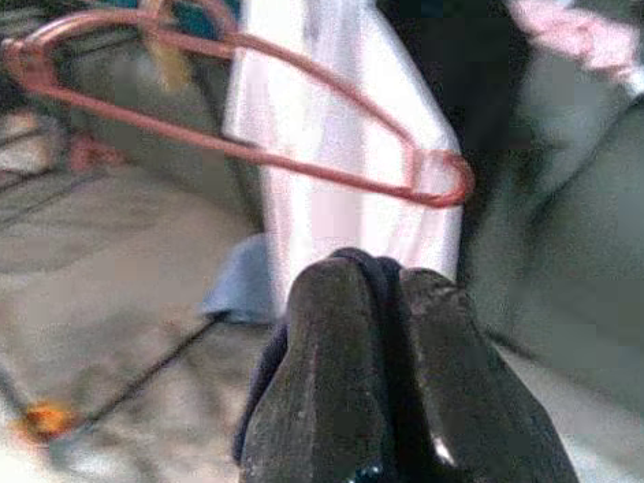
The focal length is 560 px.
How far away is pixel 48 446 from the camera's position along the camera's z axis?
0.855 meters

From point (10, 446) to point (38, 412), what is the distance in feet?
0.208

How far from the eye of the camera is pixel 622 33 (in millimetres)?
857

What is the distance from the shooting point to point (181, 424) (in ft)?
3.045

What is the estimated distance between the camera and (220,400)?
965 mm

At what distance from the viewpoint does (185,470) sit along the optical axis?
2.853ft

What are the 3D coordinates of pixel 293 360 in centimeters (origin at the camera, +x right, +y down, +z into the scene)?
(-0.4, 1.5, 6.9)

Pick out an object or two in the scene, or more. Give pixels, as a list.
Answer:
- pink wire hanger (233, 136)
- green sofa (607, 244)
- white garment (330, 107)

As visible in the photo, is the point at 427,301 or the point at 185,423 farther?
the point at 185,423

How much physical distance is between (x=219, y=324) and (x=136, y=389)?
0.660 feet

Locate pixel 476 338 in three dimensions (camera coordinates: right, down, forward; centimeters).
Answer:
(2.0, 1.2, 7.1)

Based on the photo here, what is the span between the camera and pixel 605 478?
0.871 meters

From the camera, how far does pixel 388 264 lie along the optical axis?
93mm

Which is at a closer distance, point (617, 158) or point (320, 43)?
point (320, 43)

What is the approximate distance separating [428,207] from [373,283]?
0.335 meters

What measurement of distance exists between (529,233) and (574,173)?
117 millimetres

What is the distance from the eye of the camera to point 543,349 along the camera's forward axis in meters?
0.950

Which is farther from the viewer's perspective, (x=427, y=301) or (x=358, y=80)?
(x=358, y=80)
